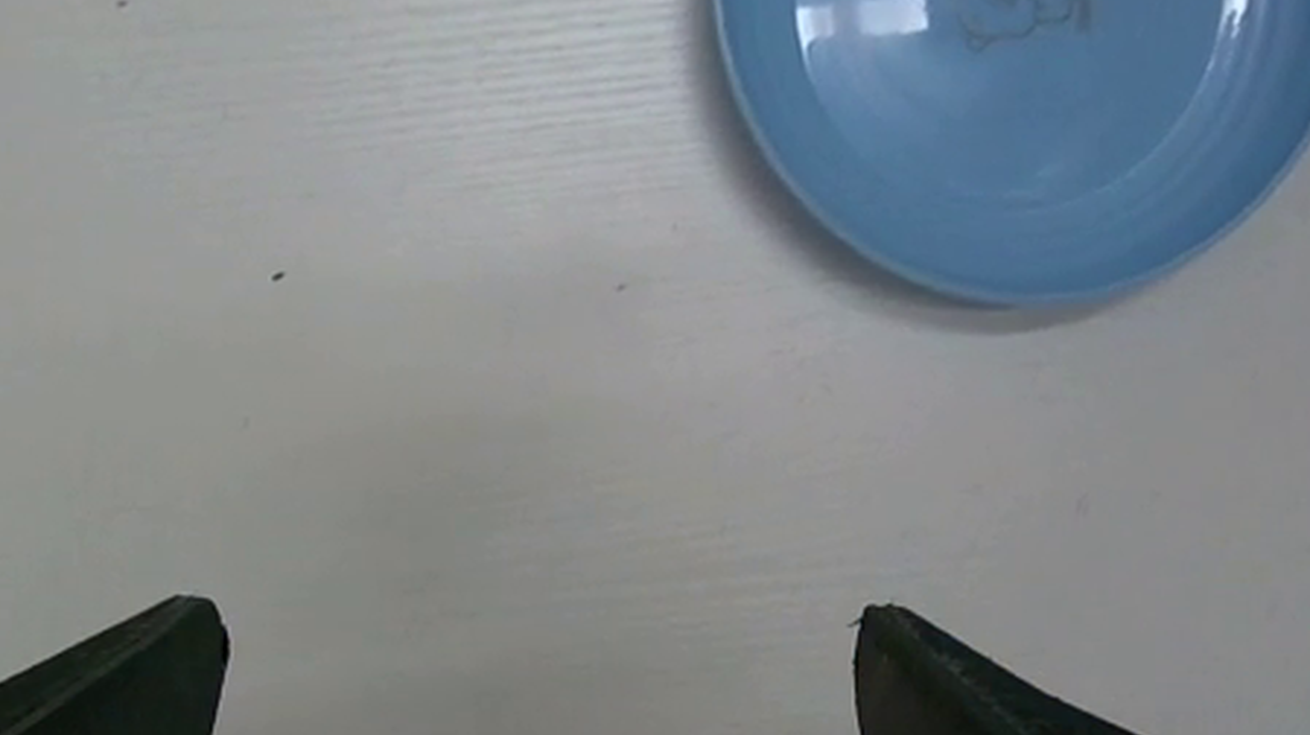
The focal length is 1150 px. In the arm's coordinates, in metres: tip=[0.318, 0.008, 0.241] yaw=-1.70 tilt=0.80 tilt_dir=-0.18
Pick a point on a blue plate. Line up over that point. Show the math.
Blue plate: pixel (1040, 24)
Going straight down, the gripper lands at: (526, 491)
Gap right in the picture ≈ 0.163 m
Gap up in the picture ≈ 0.148 m
Picture right, in the arm's axes = (cos(yaw), sin(yaw)) = (cos(-1.70), sin(-1.70)) = (-0.129, -0.992)
Picture up, in the arm's axes = (-sin(yaw), cos(yaw)) = (0.992, -0.129)
Move = gap right × picture right + gap up × picture up = 0.163 × (-0.129, -0.992) + 0.148 × (0.992, -0.129) = (0.126, -0.181) m
New position = tip + move = (0.318, 0.008) + (0.126, -0.181) = (0.444, -0.173) m
Distance to move = √(0.126² + (-0.181)²) = 0.221 m
Lined up before the move (within 0.02 m)? 0.221 ≥ 0.02, so no
